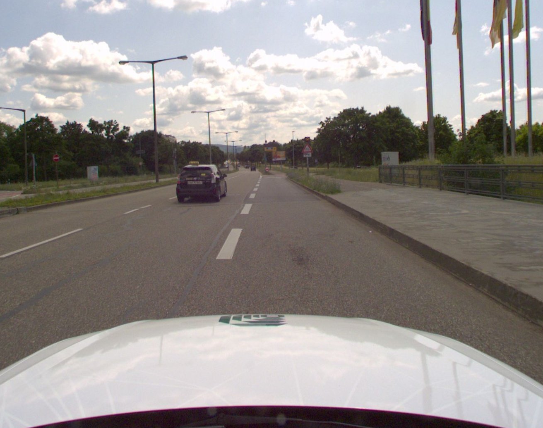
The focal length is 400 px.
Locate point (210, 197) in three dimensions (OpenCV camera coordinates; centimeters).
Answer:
(-252, -68, 1612)

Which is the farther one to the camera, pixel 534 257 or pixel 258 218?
pixel 258 218

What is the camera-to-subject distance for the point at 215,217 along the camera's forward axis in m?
11.3

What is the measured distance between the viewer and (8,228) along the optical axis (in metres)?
9.58

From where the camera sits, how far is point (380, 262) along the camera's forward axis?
6355mm

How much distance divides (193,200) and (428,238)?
11611 millimetres

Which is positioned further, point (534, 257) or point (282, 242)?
point (282, 242)

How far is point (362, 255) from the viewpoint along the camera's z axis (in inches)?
270

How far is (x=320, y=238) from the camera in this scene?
8295 mm

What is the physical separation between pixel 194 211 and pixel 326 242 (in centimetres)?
605

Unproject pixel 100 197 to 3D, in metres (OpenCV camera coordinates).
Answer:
(-8.27, -0.78, 18.92)

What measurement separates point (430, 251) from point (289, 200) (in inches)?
398

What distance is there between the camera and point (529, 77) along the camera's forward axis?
34.4 meters

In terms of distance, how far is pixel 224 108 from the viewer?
63215mm

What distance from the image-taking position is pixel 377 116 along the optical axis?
245ft

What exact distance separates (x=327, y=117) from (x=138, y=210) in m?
69.5

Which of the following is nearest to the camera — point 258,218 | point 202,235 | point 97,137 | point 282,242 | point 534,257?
point 534,257

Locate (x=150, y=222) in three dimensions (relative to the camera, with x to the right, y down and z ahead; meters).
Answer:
(-3.19, 0.22, 10.35)

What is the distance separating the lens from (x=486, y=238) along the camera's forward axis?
272 inches

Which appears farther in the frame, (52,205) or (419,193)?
(419,193)

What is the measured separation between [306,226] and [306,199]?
25.1ft

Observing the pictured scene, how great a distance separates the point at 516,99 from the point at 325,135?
46027mm

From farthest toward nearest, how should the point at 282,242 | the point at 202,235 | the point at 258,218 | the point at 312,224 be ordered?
the point at 258,218
the point at 312,224
the point at 202,235
the point at 282,242
